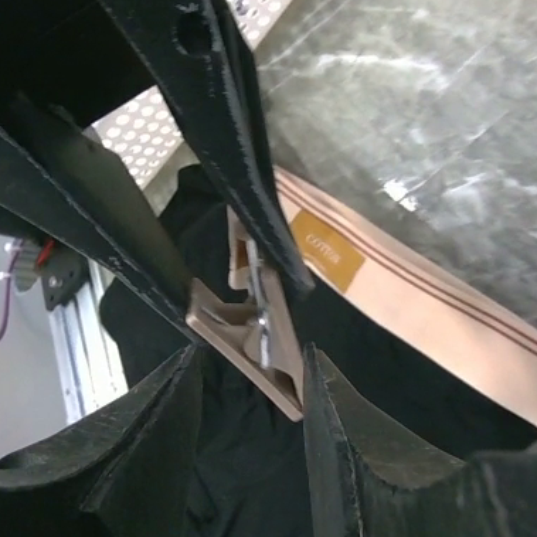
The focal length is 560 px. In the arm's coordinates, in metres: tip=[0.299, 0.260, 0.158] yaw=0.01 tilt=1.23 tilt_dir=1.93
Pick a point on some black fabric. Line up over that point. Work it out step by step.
Black fabric: pixel (248, 534)
Where the gripper would land: (471, 380)
Gap right in the picture ≈ -0.140 m
Gap up in the picture ≈ -0.085 m
Picture right, in the arm's axes = (cos(yaw), sin(yaw)) = (cos(0.01), sin(0.01)) = (1.000, 0.010)
Picture up, in the arm's axes = (-sin(yaw), cos(yaw)) = (-0.010, 1.000)
Move = gap right × picture right + gap up × picture up = -0.140 × (1.000, 0.010) + (-0.085) × (-0.010, 1.000) = (-0.139, -0.086) m
Goal = tip + move = (0.299, 0.260) + (-0.139, -0.086) = (0.160, 0.174) m
Length of the move = √((-0.139)² + (-0.086)²) = 0.163 m
Lined up to begin with (within 0.02 m)? 0.163 ≥ 0.02, so no
